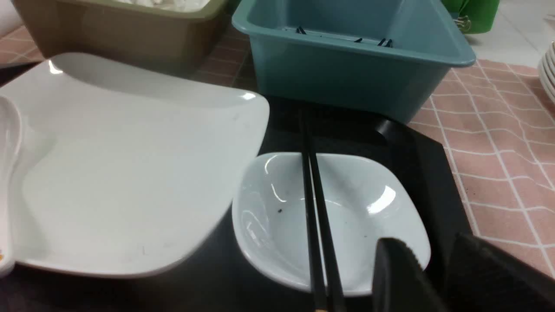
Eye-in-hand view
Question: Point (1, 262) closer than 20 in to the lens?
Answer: Yes

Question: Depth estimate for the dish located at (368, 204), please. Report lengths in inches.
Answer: 12.1 in

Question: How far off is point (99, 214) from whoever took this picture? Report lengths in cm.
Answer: 28.5 cm

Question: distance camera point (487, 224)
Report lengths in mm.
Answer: 324 mm

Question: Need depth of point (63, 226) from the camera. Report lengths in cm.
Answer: 27.2 cm

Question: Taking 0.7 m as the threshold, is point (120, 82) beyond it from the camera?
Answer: No

